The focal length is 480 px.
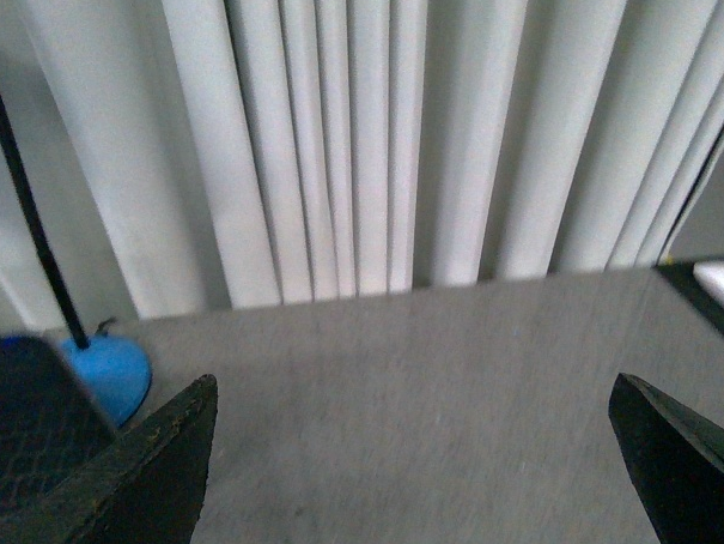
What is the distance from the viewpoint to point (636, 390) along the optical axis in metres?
0.09

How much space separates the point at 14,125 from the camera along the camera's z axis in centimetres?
41.8

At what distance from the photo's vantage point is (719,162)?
510mm

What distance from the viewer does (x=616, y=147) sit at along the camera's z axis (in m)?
0.49

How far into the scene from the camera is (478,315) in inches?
21.15

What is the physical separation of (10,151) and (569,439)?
493 millimetres

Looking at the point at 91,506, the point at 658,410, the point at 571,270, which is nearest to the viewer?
the point at 91,506

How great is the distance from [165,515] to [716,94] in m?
0.56

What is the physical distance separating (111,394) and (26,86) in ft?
0.89

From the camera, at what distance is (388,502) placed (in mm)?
362

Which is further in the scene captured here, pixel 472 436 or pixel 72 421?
pixel 472 436

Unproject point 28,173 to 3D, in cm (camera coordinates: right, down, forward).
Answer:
(-30.7, -9.1, 44.1)

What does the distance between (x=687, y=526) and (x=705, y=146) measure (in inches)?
21.03

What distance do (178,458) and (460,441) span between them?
1.190 ft

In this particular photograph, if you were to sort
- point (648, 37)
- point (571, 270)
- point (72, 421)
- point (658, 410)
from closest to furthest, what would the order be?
point (658, 410) < point (72, 421) < point (648, 37) < point (571, 270)

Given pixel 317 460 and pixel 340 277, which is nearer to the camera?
pixel 317 460

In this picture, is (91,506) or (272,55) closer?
(91,506)

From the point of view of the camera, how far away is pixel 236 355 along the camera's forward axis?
1.606 feet

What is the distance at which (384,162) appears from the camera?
1.481 feet

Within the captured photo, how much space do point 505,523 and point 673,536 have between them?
305 mm

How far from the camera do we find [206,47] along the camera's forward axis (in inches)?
14.39

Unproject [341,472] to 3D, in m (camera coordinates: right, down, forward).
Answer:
(-0.017, 0.163, 0.383)

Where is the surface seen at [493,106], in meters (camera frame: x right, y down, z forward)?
(0.121, -0.153, 0.439)
